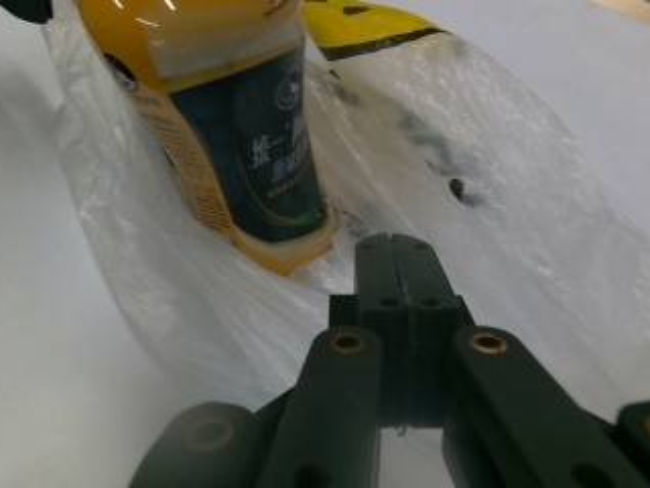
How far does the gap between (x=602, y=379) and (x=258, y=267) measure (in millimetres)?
145

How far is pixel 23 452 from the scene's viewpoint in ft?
0.568

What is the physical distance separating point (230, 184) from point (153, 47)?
0.049 m

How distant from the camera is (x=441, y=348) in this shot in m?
0.079

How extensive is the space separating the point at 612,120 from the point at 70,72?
0.356 metres

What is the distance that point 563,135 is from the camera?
0.236 meters

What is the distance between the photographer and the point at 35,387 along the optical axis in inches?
7.44

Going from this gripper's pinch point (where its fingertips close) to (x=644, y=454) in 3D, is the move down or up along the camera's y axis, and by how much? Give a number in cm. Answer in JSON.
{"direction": "down", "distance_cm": 1.9}

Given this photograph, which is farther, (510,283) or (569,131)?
(569,131)

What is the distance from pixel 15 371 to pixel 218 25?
0.173m

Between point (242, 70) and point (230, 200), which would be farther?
point (230, 200)

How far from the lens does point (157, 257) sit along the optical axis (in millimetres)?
215

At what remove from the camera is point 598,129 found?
0.245m

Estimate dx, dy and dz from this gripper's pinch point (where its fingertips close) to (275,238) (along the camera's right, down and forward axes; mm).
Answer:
(-34, -8, 60)

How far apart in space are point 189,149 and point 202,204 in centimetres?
3.2

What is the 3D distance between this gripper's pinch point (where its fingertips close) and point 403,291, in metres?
0.026

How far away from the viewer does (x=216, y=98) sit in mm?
121

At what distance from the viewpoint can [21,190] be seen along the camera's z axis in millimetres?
263

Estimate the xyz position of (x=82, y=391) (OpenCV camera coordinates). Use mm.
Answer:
(-99, 60, 185)

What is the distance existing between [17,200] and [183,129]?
0.187 meters

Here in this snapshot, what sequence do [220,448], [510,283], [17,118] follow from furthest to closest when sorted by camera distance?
[17,118]
[510,283]
[220,448]

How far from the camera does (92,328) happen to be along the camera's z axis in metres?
0.203

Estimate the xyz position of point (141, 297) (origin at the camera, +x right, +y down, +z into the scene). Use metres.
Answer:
(-0.084, 0.025, 0.206)

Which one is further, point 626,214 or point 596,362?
point 626,214

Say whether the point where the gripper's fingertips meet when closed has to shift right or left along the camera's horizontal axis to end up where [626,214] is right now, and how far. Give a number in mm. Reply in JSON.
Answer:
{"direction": "right", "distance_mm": 133}

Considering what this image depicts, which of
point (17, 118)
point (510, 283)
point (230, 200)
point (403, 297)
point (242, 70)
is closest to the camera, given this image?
point (403, 297)

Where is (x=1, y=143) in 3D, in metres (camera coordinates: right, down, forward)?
(-0.206, -0.064, 0.292)
